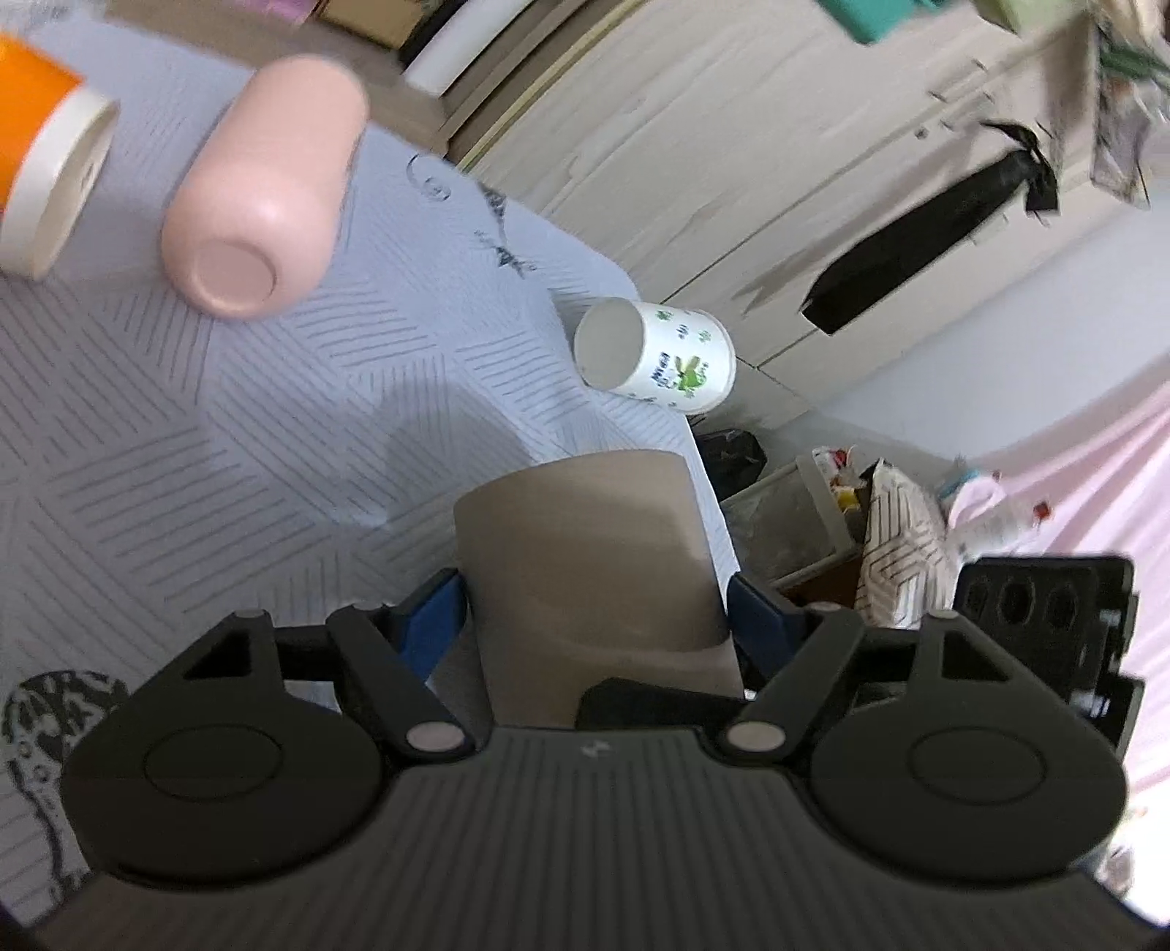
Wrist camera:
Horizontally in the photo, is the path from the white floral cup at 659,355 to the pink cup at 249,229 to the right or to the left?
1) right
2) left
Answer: 2
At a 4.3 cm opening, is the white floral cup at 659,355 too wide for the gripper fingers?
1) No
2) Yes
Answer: 2
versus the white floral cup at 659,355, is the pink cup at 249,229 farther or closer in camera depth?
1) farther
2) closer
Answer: 2
